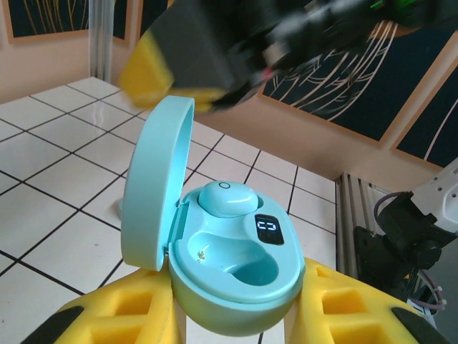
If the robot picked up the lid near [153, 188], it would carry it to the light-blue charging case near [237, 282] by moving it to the right in the frame.
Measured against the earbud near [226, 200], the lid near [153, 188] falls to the left in the image.
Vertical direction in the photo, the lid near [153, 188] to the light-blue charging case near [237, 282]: down.
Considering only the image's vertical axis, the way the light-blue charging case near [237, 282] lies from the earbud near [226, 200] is down.
